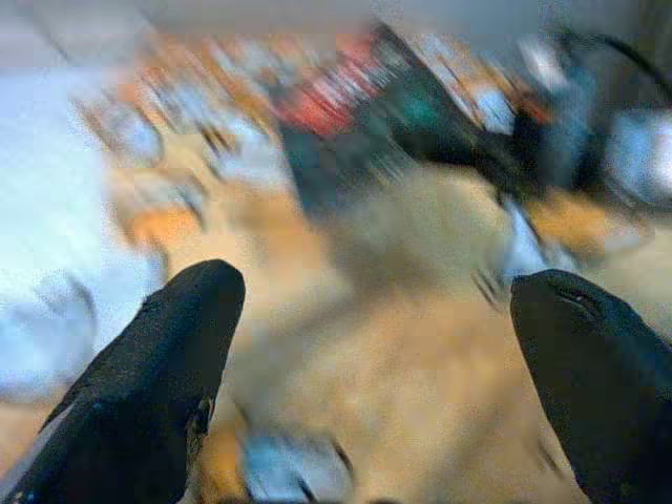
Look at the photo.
Operator: Work out whether the point at [314, 340] or the point at [548, 159] is the more distant one.
Robot: point at [314, 340]
Operator: The point at [154, 350] is how far from the camera? Answer in cm. Roughly is fine. Leave out the unit.
Robot: 6
Operator: Work out which of the point at [567, 417] and the point at [449, 372] is closer to the camera.
Robot: point at [567, 417]
Operator: is the point at [573, 123] more distant from the lens than the point at [290, 253]
True or false?
Robot: false
